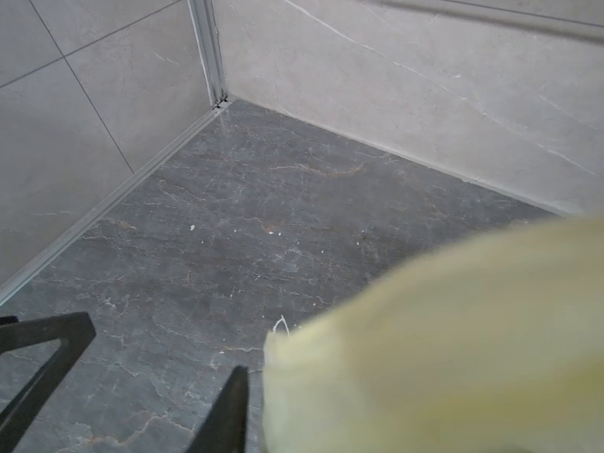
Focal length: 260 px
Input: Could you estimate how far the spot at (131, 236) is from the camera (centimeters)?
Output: 41 centimeters
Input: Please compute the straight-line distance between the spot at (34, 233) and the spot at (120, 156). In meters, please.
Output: 0.19 meters
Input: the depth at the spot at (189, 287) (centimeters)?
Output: 37 centimeters
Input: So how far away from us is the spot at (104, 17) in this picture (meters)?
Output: 0.40 meters
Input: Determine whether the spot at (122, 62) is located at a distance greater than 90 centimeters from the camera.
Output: no
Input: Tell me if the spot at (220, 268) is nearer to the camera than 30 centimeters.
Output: no
